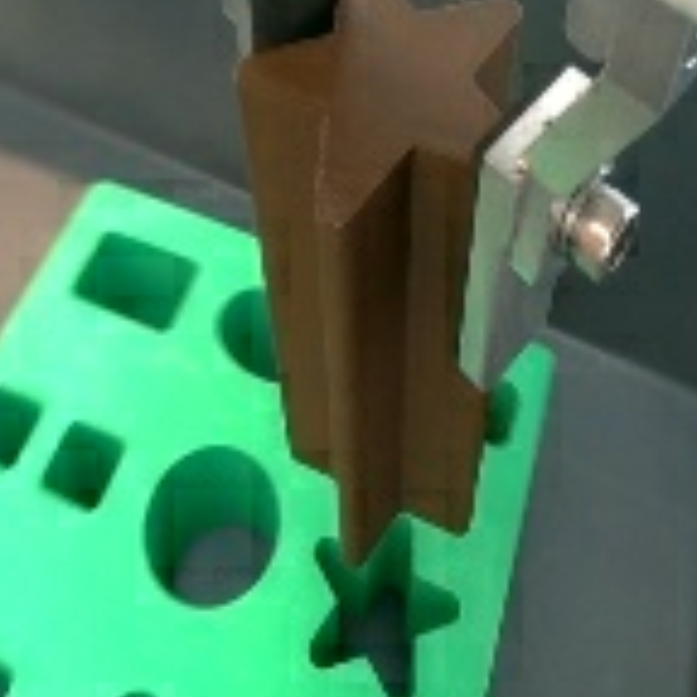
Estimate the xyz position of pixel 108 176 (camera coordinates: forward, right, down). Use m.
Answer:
(0.456, -0.144, -0.077)

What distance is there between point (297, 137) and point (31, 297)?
0.249 meters

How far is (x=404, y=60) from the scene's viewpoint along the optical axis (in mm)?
133

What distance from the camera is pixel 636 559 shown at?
341 mm

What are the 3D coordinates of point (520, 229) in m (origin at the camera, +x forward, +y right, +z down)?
(0.112, 0.026, -0.013)

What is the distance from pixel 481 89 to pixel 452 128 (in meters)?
0.014

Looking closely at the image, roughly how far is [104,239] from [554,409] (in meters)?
0.230

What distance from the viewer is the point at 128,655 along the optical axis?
10.49 inches

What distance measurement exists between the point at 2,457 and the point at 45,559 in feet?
0.213

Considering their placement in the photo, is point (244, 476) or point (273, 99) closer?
point (273, 99)

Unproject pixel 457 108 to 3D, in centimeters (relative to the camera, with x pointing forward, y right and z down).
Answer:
(12.4, 1.8, -2.9)

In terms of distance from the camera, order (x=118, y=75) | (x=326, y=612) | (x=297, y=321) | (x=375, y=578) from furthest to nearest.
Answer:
(x=118, y=75) → (x=375, y=578) → (x=326, y=612) → (x=297, y=321)

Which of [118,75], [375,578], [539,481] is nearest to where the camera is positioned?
[375,578]

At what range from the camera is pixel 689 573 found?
13.29 inches

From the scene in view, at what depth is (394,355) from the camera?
0.478ft

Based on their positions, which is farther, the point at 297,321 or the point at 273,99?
the point at 297,321

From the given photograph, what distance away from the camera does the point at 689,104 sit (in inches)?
12.52

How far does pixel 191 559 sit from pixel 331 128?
0.239m

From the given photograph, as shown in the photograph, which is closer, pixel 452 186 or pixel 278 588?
pixel 452 186

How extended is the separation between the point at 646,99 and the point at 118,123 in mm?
420

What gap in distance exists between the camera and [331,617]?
0.278m

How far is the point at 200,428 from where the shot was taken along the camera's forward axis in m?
0.311

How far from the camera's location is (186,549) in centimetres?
33.5
